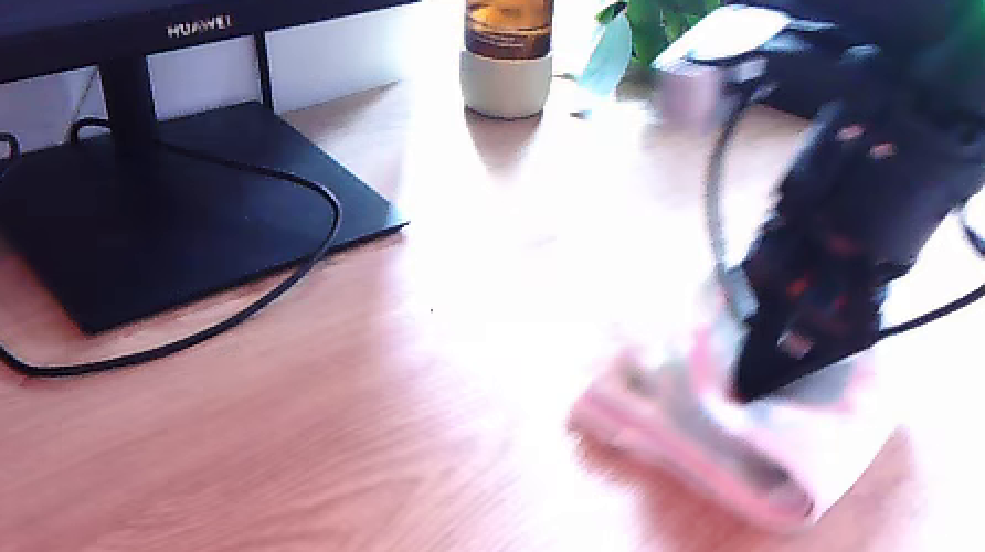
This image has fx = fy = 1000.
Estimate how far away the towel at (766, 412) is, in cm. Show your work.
Real size: about 12.5 cm
Opposite edges: (632, 340), (866, 466)
Size in the image = sqrt((866 - 632)^2 + (466 - 340)^2) = 266 px
Distance from the camera = focal length * real size / size in the image = 1000 * 12.5 / 266 = 47.0 cm
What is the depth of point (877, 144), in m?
0.353
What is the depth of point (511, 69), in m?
0.646
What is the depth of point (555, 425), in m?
0.439
